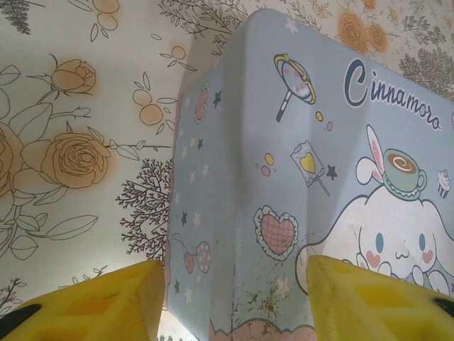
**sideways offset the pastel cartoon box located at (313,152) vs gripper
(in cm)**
Right: 2.9 centimeters.

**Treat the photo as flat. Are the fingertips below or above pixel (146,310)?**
Above.

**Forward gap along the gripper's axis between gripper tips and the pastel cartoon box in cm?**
2.4 centimeters.

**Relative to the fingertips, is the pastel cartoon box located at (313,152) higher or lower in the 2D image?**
Higher.

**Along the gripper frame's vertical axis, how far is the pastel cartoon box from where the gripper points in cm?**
Up: 3.4 centimeters.

